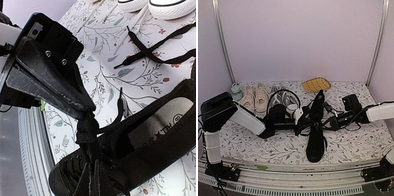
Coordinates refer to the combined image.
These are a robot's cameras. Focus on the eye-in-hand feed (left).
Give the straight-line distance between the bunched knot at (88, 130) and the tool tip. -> 3.2 centimeters.
